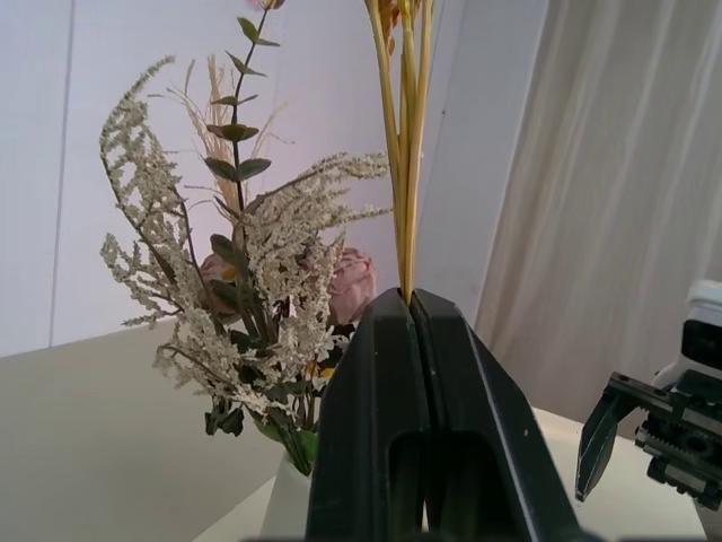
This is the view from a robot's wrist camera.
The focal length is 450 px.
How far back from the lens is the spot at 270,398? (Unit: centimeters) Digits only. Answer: 21.1
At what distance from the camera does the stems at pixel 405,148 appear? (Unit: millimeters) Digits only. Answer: 83
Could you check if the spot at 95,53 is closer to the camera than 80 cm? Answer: Yes.
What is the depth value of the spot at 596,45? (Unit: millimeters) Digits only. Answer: 1312
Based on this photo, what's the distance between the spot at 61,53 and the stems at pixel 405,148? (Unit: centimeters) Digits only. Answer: 59.3
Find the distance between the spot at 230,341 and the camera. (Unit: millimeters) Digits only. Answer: 208
